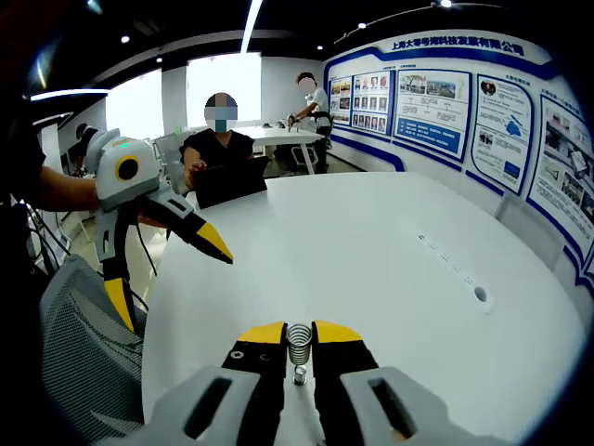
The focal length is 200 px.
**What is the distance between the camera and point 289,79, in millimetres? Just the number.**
3561

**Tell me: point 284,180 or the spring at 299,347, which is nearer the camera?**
spring at 299,347

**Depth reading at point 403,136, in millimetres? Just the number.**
2225

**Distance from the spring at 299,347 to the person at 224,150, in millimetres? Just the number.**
1025

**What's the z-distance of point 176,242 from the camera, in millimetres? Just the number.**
393

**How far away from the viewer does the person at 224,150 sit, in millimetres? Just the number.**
911

